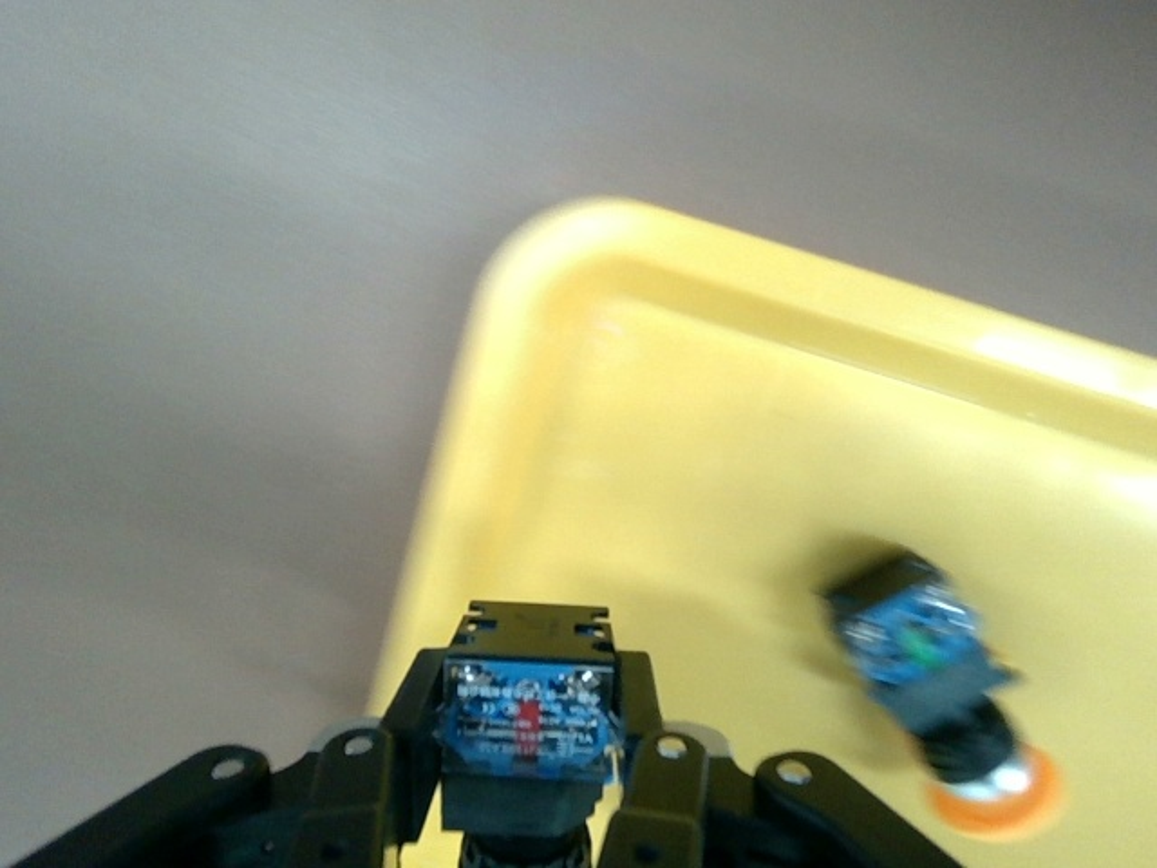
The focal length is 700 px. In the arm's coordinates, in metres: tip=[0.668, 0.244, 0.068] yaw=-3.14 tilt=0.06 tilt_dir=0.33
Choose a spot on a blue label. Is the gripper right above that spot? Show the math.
Blue label: at (525, 697)
Spot straight below the gripper: (537, 691)
Error right in the picture ≈ 0.002 m
Error up in the picture ≈ 0.016 m
Picture right, in the arm's axes = (cos(yaw), sin(yaw)) = (cos(-3.14), sin(-3.14)) = (-1.000, -0.002)
Picture up, in the arm's axes = (-sin(yaw), cos(yaw)) = (0.002, -1.000)
Move = error right · picture right + error up · picture up = 0.002 · (-1.000, -0.002) + 0.016 · (0.002, -1.000) = (-0.002, -0.016) m
Goal = tip + move = (0.668, 0.244) + (-0.002, -0.016) = (0.666, 0.228) m
Length of the move = √((-0.002)² + (-0.016)²) = 0.016 m
Lined up (within 0.02 m)? 0.016 < 0.02, so yes
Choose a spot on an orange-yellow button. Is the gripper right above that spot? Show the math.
Orange-yellow button: at (1016, 809)
Spot straight below the gripper: (537, 691)
Error right in the picture ≈ 0.140 m
Error up in the picture ≈ -0.061 m
Picture right, in the arm's axes = (cos(yaw), sin(yaw)) = (cos(-3.14), sin(-3.14)) = (-1.000, -0.002)
Picture up, in the arm's axes = (-sin(yaw), cos(yaw)) = (0.002, -1.000)
Move = error right · picture right + error up · picture up = 0.140 · (-1.000, -0.002) + (-0.061) · (0.002, -1.000) = (-0.140, 0.061) m
Goal = tip + move = (0.668, 0.244) + (-0.140, 0.061) = (0.528, 0.305) m
Length of the move = √((-0.140)² + 0.061²) = 0.153 m
Lined up (within 0.02 m)? 0.153 ≥ 0.02, so no
